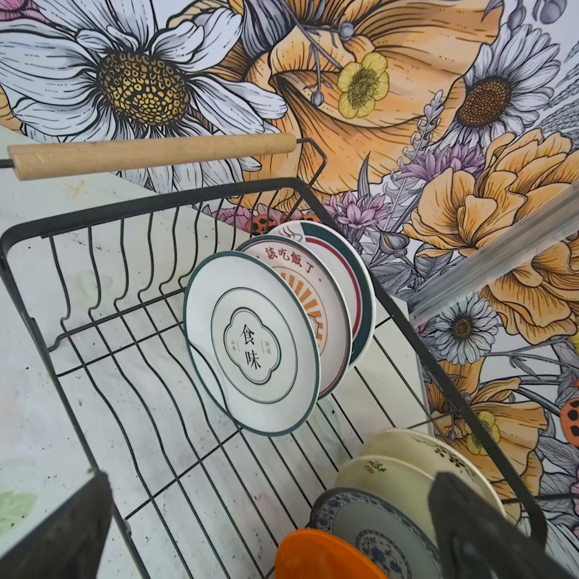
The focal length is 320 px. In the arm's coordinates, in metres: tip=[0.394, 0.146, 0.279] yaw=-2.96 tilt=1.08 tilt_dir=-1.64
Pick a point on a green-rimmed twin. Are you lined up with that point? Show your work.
Green-rimmed twin: at (252, 351)
Going straight down, the gripper lands at: (146, 513)
Error right in the image ≈ 0.068 m
Error up in the image ≈ 0.133 m
Image right, in the arm's axes = (cos(yaw), sin(yaw)) = (cos(-2.96), sin(-2.96)) = (-0.984, -0.181)
Image up, in the arm's axes = (-sin(yaw), cos(yaw)) = (0.181, -0.984)
Move = error right * image right + error up * image up = 0.068 * (-0.984, -0.181) + 0.133 * (0.181, -0.984) = (-0.043, -0.143) m
Target = tip + move = (0.394, 0.146) + (-0.043, -0.143) = (0.351, 0.003) m
Length of the move = sqrt((-0.043)^2 + (-0.143)^2) = 0.149 m
Lined up (within 0.02 m)? 0.149 >= 0.02, so no
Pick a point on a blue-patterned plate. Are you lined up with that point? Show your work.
Blue-patterned plate: at (375, 531)
Going straight down, the gripper lands at: (146, 513)
Error right in the image ≈ 0.194 m
Error up in the image ≈ -0.014 m
Image right, in the arm's axes = (cos(yaw), sin(yaw)) = (cos(-2.96), sin(-2.96)) = (-0.984, -0.181)
Image up, in the arm's axes = (-sin(yaw), cos(yaw)) = (0.181, -0.984)
Move = error right * image right + error up * image up = 0.194 * (-0.984, -0.181) + (-0.014) * (0.181, -0.984) = (-0.193, -0.021) m
Target = tip + move = (0.394, 0.146) + (-0.193, -0.021) = (0.201, 0.125) m
Length of the move = sqrt((-0.193)^2 + (-0.021)^2) = 0.194 m
Lined up (within 0.02 m)? 0.194 >= 0.02, so no
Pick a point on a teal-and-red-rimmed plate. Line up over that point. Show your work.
Teal-and-red-rimmed plate: at (352, 280)
Going straight down, the gripper lands at: (146, 513)
Error right in the image ≈ 0.157 m
Error up in the image ≈ 0.202 m
Image right, in the arm's axes = (cos(yaw), sin(yaw)) = (cos(-2.96), sin(-2.96)) = (-0.984, -0.181)
Image up, in the arm's axes = (-sin(yaw), cos(yaw)) = (0.181, -0.984)
Move = error right * image right + error up * image up = 0.157 * (-0.984, -0.181) + 0.202 * (0.181, -0.984) = (-0.118, -0.227) m
Target = tip + move = (0.394, 0.146) + (-0.118, -0.227) = (0.276, -0.081) m
Length of the move = sqrt((-0.118)^2 + (-0.227)^2) = 0.256 m
Lined up before the move (within 0.02 m)? 0.256 >= 0.02, so no
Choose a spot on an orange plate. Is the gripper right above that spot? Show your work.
Orange plate: at (314, 556)
Going straight down, the gripper lands at: (146, 513)
Error right in the image ≈ 0.131 m
Error up in the image ≈ -0.030 m
Image right, in the arm's axes = (cos(yaw), sin(yaw)) = (cos(-2.96), sin(-2.96)) = (-0.984, -0.181)
Image up, in the arm's axes = (-sin(yaw), cos(yaw)) = (0.181, -0.984)
Move = error right * image right + error up * image up = 0.131 * (-0.984, -0.181) + (-0.030) * (0.181, -0.984) = (-0.134, 0.006) m
Target = tip + move = (0.394, 0.146) + (-0.134, 0.006) = (0.260, 0.152) m
Length of the move = sqrt((-0.134)^2 + 0.006^2) = 0.134 m
Lined up (within 0.02 m)? 0.134 >= 0.02, so no
